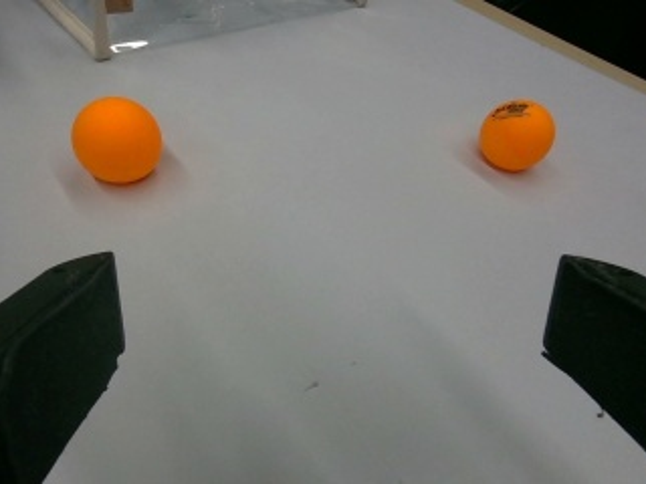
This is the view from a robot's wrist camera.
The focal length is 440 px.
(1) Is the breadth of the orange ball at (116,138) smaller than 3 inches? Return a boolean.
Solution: True
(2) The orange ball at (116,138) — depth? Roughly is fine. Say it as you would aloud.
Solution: Eight inches.
